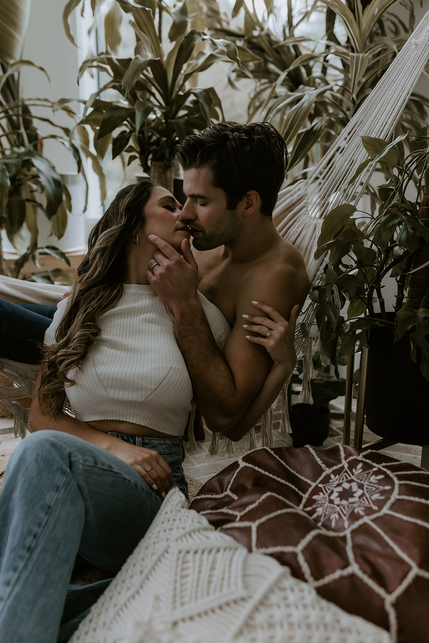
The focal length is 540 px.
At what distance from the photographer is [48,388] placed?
3.89 ft

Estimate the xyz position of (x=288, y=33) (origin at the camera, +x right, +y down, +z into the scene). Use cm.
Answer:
(32, -126, 237)

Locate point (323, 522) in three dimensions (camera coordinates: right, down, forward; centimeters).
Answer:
(18, 34, 90)

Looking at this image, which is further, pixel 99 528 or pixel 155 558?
pixel 99 528

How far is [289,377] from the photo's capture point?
53.2 inches

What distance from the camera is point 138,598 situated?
29.1 inches

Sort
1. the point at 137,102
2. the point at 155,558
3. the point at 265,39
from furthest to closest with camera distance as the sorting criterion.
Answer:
the point at 265,39 → the point at 137,102 → the point at 155,558

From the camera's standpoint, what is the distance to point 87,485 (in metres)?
0.90

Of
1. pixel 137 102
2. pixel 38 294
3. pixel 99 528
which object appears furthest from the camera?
pixel 137 102

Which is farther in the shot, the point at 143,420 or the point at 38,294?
the point at 38,294

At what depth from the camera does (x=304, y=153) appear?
74.1 inches

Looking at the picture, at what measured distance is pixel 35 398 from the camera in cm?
125

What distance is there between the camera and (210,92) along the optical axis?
2.03 meters

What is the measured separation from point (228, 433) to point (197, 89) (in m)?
1.31

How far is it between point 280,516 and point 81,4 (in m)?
3.74

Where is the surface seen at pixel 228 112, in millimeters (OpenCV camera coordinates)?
(85, -1268, 3283)

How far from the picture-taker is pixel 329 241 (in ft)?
4.30

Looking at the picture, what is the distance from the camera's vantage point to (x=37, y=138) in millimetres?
2660

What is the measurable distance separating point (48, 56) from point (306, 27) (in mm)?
1556

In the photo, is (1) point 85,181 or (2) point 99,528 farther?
(1) point 85,181

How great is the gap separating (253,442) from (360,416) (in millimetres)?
314

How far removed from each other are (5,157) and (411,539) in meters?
2.17

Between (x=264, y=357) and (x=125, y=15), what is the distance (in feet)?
9.82
